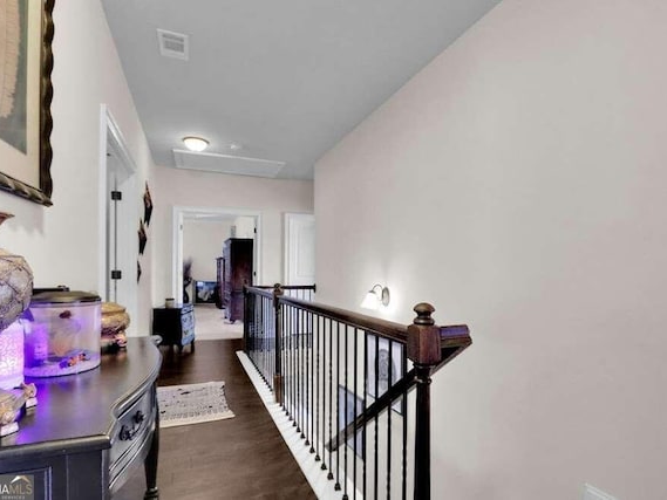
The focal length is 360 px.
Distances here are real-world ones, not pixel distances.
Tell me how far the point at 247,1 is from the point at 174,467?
265 cm

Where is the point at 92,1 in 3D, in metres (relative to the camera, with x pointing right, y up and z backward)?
(-1.24, 1.28, -1.83)

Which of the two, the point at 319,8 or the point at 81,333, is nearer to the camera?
the point at 81,333

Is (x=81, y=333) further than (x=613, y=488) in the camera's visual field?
No

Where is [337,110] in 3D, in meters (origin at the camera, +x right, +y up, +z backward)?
(0.03, 1.36, -3.47)

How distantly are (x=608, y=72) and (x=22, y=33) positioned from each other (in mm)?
2174

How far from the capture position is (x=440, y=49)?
2.48 metres

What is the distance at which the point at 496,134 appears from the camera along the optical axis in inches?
81.5

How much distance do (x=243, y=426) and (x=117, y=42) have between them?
2730mm

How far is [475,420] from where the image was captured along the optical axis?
2151mm

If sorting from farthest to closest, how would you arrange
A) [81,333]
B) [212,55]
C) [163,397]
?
[163,397] > [212,55] > [81,333]

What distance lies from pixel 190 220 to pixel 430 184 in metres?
9.20

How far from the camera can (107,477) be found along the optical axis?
2.28 feet

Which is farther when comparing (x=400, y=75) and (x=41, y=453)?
(x=400, y=75)

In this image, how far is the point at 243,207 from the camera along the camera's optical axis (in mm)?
5705

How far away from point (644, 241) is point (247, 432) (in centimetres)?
245

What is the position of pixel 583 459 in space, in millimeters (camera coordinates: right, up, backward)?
(1091, -918, -1556)

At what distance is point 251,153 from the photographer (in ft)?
15.4

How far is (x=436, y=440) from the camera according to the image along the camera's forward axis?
2.46 m

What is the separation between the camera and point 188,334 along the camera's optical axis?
4655 millimetres

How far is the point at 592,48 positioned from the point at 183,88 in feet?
9.19

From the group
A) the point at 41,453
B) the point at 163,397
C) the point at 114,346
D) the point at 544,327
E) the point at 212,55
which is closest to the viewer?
the point at 41,453

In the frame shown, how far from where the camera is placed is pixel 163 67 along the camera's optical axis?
8.66 ft
